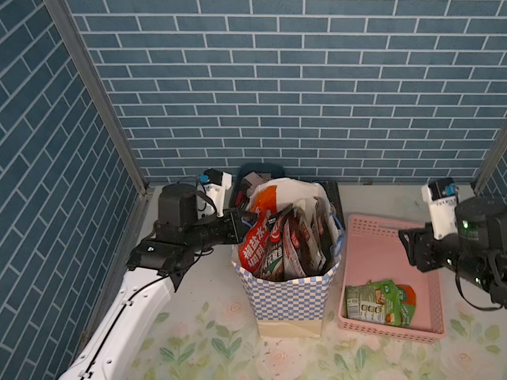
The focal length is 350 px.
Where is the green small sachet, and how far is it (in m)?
(388, 301), 0.907 m
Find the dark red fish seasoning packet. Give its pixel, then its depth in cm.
(325, 233), 79.8 cm
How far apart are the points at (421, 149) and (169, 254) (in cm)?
91.7
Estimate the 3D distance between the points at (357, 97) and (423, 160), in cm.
35.2
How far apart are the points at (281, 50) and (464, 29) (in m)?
0.463
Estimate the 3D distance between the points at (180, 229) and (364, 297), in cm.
54.9
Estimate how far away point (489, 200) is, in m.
0.472
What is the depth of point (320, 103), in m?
1.039
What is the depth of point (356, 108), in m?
1.048
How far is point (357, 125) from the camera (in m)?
1.095
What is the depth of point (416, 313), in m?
0.933
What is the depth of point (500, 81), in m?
0.993
